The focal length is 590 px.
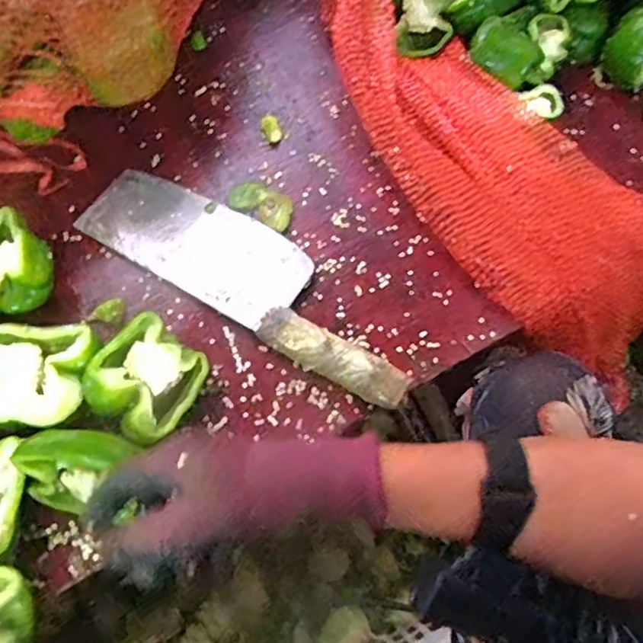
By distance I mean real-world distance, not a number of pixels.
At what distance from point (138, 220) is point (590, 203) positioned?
402mm

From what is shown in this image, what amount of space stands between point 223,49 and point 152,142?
131mm

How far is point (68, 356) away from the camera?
439 mm

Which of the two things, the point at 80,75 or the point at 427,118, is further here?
the point at 427,118

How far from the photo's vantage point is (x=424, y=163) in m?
0.525

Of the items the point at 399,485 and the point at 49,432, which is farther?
the point at 49,432

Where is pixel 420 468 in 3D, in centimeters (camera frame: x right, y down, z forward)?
(5.5, 8.1, 32.4)

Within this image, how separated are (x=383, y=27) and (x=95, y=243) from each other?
1.088 feet

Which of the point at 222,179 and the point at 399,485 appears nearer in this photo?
the point at 399,485

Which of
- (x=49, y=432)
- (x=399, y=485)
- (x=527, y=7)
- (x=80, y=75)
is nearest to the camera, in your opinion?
(x=399, y=485)

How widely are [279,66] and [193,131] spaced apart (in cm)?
11.5

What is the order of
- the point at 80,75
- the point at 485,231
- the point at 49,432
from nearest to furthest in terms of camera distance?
the point at 49,432 → the point at 80,75 → the point at 485,231

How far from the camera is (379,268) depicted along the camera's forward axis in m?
0.528

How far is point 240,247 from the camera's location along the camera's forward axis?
1.713 ft

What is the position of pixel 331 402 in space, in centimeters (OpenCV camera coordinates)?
(0.8, 6.6, 47.9)

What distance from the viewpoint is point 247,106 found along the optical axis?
58.6 centimetres

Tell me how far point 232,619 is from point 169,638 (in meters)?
0.066

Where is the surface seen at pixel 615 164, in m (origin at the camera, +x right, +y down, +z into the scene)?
(0.288, -0.153, 0.574)

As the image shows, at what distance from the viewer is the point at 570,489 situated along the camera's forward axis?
12.37 inches

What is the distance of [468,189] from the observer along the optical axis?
524 millimetres

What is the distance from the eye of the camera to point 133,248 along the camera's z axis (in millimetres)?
514

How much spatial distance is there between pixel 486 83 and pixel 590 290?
0.217 m

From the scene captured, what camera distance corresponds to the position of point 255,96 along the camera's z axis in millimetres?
590
